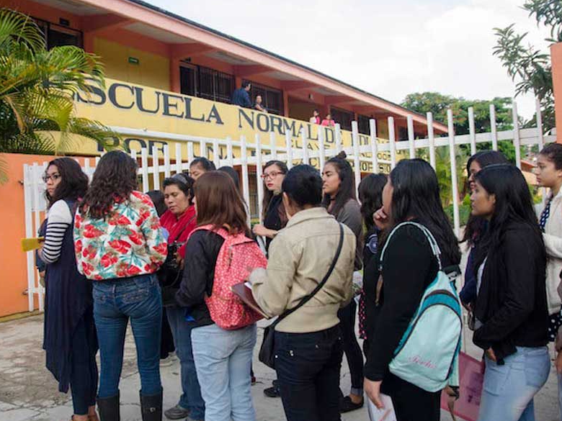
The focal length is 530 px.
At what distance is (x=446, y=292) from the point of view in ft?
6.73

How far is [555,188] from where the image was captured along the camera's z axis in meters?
3.19

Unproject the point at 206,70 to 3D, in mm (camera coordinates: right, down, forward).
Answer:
(-2133, -4016, 15014)

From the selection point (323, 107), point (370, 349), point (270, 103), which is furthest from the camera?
point (323, 107)

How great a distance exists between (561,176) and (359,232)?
1.26 m

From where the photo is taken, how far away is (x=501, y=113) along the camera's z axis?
105 ft

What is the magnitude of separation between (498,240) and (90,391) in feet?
8.84

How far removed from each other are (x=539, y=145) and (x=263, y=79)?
44.8 feet

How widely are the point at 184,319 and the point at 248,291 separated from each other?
0.90 meters

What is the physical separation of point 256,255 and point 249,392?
75 cm

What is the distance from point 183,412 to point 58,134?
20.2 ft

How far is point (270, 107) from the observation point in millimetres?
17960

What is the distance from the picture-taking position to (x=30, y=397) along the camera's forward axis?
416cm

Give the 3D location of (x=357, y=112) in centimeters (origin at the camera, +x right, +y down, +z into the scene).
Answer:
(338, -433, 2348)

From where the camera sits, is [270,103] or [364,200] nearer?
[364,200]

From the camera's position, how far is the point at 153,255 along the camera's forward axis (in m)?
3.14

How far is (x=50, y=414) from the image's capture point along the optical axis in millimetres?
3813

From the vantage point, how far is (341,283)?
8.40 feet

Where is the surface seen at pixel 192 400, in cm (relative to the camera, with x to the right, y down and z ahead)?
(-58, 125, 348)

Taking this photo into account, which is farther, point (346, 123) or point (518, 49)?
point (346, 123)

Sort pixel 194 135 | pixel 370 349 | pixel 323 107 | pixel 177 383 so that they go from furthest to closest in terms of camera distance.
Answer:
pixel 323 107, pixel 194 135, pixel 177 383, pixel 370 349

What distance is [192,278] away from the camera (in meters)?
2.78

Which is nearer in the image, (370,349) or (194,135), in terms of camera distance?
(370,349)
